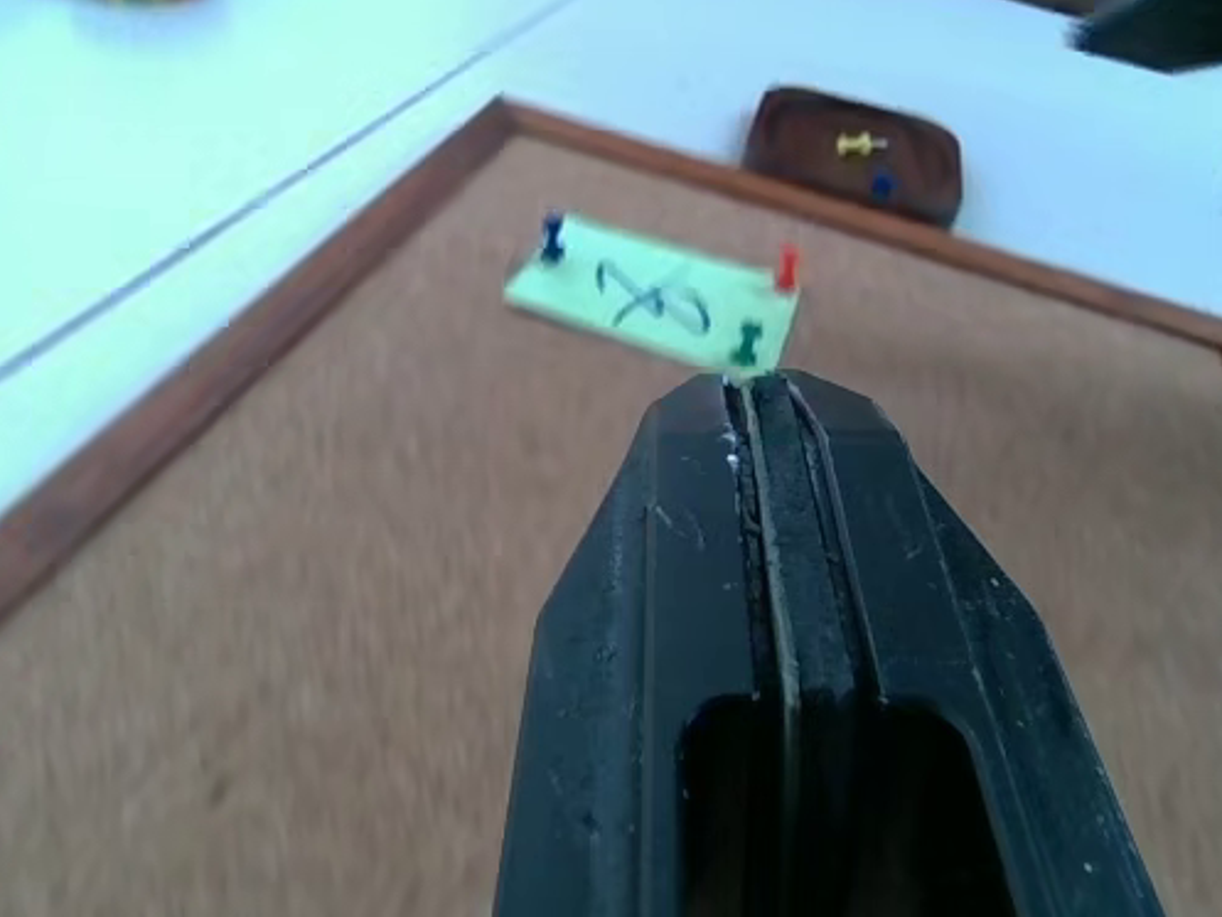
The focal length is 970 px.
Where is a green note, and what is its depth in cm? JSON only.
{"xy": [679, 303], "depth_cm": 30.2}
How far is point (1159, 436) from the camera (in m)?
0.290
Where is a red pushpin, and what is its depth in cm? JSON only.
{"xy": [790, 254], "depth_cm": 32.0}
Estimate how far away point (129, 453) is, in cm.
21.5
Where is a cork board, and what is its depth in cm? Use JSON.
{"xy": [244, 635], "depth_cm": 18.5}
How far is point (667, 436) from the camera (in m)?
0.078
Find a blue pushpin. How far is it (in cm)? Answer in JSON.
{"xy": [554, 217], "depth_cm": 31.2}
